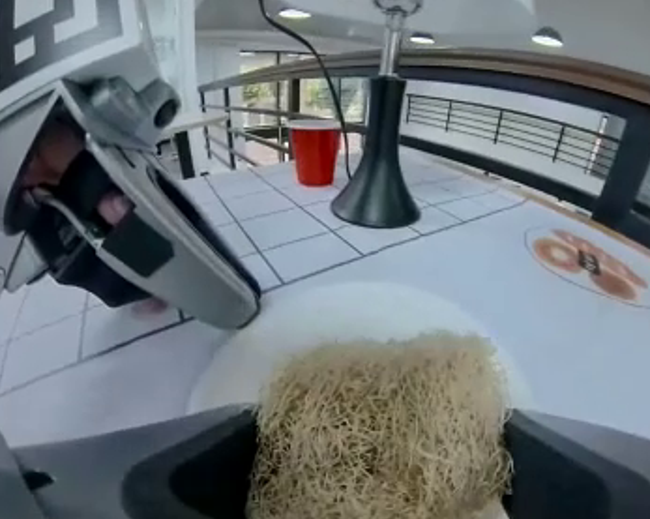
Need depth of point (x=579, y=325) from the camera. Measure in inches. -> 5.6
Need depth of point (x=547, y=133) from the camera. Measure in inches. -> 155.5
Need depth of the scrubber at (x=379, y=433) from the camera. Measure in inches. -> 2.5
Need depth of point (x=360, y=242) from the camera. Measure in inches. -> 9.6
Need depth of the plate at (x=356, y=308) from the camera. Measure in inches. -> 6.6
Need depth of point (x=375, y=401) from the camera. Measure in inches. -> 2.8
